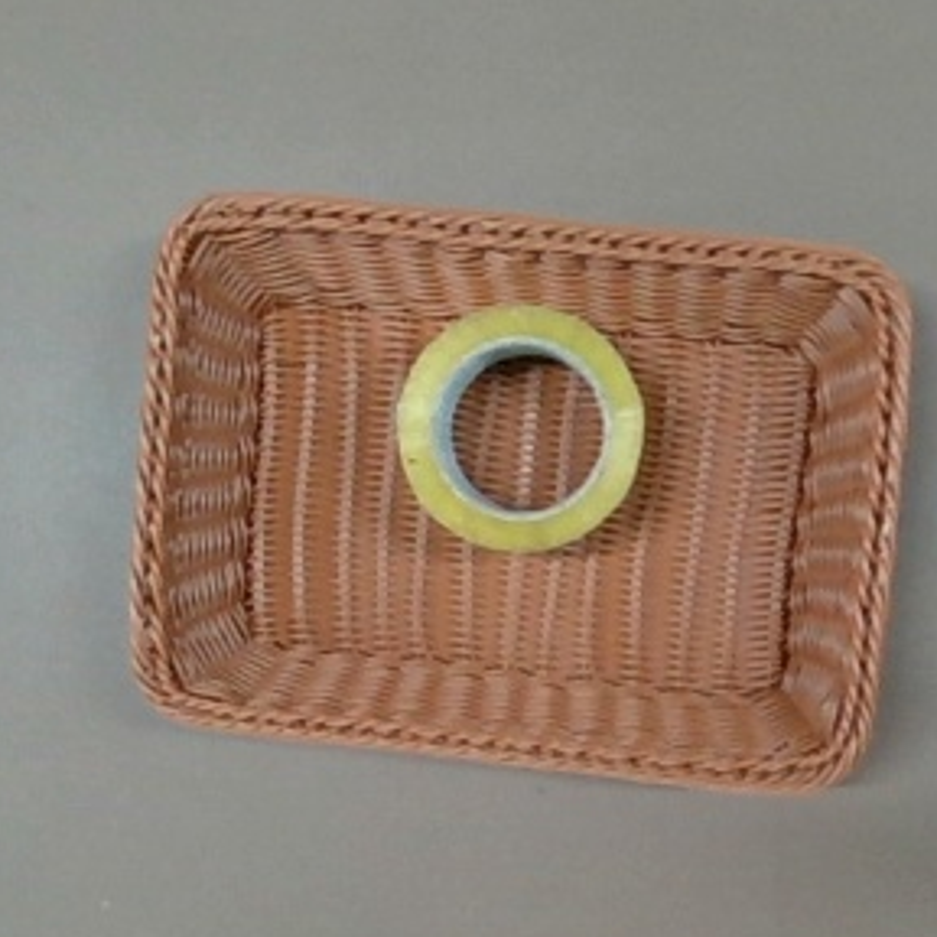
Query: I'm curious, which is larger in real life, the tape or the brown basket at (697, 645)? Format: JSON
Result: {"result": "brown basket"}
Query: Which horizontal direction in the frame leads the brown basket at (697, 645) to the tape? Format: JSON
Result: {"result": "left"}
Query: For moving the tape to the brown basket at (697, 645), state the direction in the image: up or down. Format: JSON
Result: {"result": "down"}
